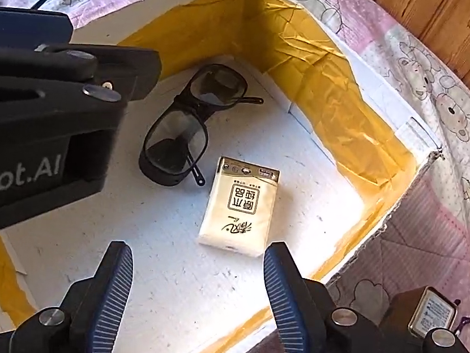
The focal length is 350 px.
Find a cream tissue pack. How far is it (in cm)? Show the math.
Position in the image: (240, 210)
Edges: (230, 250), (252, 163)
Size in the image = √((252 - 230)² + (250 - 163)²) = 90 px
Actual size ≈ 7.6 cm
Distance from the camera = focal length × actual size / size in the image = 350 × 7.6 / 90 = 29.6 cm
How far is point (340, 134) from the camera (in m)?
0.293
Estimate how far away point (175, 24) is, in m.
0.287
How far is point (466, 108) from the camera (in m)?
0.370
